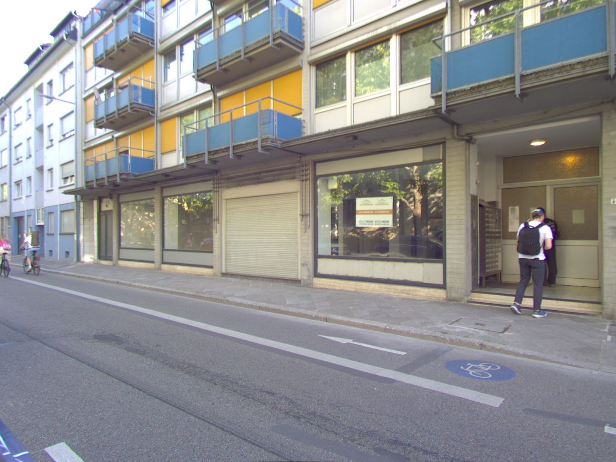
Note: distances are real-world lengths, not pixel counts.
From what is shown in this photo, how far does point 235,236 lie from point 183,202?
6170mm

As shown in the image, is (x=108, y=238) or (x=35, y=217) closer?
(x=108, y=238)

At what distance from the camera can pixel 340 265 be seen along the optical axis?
9.92 metres

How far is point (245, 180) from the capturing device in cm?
1225

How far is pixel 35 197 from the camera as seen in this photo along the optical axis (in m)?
26.5

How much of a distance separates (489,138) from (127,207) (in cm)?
1628

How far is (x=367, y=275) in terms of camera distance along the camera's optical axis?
941cm

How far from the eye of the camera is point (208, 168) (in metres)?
12.4

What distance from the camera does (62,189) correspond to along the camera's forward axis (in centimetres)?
2259

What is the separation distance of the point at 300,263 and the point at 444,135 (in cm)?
489

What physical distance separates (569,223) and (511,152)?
80.3 inches

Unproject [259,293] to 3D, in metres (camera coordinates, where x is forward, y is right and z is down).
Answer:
(9.54, -1.22, 1.51)

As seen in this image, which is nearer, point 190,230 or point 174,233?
point 174,233

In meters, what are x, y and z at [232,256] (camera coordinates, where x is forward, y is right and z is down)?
(12.68, -2.50, 0.81)

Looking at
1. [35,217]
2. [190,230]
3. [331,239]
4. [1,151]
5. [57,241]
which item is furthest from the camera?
[1,151]

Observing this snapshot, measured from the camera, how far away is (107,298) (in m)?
9.86

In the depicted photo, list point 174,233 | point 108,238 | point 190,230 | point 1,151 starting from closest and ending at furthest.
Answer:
point 174,233
point 108,238
point 190,230
point 1,151

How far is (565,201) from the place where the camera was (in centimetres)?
895

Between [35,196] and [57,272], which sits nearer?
[57,272]

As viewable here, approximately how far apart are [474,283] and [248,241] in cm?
680

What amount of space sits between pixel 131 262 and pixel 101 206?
4301mm

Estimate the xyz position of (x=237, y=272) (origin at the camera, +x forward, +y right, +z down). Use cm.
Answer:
(1253, -231, 132)

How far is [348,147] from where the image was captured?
9637mm
